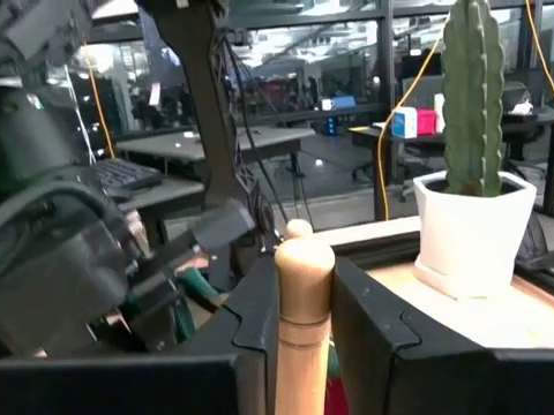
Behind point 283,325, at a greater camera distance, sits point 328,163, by 3580 mm.
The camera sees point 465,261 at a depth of 468 mm.
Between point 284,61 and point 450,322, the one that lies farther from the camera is point 284,61.
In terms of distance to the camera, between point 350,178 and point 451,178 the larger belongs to point 350,178.
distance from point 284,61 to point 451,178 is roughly 3361 mm
